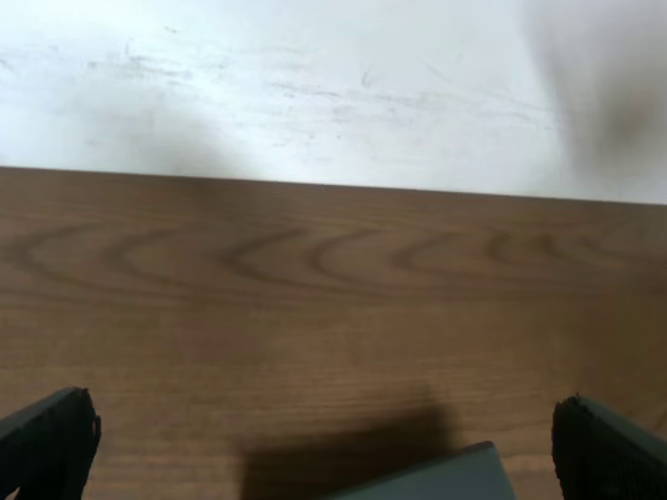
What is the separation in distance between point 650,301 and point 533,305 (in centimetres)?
19.9

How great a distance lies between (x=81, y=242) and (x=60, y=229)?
2.5 centimetres

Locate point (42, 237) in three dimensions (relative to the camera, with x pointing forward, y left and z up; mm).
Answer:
(448, 282, 12)

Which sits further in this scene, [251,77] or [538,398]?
[538,398]

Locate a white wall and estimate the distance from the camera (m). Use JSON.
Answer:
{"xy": [297, 64], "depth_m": 0.421}

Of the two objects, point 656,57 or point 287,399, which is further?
point 656,57

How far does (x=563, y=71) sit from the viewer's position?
0.478 meters

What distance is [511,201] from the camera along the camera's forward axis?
0.666 meters

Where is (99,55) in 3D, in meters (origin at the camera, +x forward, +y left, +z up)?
(0.384, 0.194, 0.161)

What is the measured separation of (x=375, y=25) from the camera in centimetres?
39.8

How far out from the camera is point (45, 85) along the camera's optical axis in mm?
401

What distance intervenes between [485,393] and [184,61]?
1.443 feet

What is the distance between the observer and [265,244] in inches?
20.30

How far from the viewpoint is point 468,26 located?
41.4cm

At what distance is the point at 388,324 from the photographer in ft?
1.674

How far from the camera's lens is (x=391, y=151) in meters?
0.546

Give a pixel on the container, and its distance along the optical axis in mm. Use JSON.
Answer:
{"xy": [440, 489], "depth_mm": 353}

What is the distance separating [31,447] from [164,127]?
1.423 ft

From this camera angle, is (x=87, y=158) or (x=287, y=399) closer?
(x=287, y=399)
